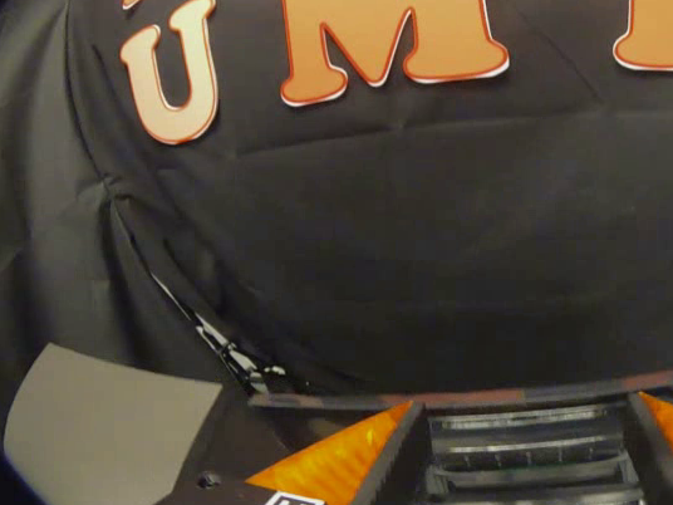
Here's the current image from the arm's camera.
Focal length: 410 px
Query: Is the spot at pixel (575,299) at a shallower depth than the spot at pixel (376,332)?
Result: Yes.
Query: Can you estimate how far the spot at pixel (377,135) is from the spot at pixel (476,28)?
Result: 26.0 cm.
Query: Depth reading at the spot at pixel (476,28)?
Result: 51.0 cm.
Query: Need to know the nearer one: the spot at pixel (377,135) or the spot at pixel (372,300).
Result: The spot at pixel (377,135).
Query: Depth reading at the spot at pixel (615,331)?
Result: 72.1 cm.
Query: How far apart, point to point, are the spot at pixel (664,180) and the spot at pixel (615,331)?
Result: 41.5 cm.
Query: depth from camera for the spot at pixel (664,180)
Result: 52.6 cm.
